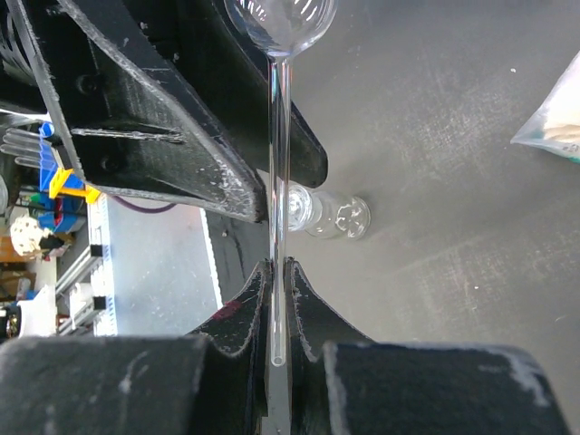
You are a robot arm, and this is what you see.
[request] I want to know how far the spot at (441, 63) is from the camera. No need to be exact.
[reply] 12 inches
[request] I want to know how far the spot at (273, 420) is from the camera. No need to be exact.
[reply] 15 inches
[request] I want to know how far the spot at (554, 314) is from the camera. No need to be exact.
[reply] 9 inches
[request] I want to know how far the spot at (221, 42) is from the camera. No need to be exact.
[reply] 5 inches
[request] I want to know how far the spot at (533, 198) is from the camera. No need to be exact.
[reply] 10 inches
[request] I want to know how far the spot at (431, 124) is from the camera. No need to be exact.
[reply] 12 inches
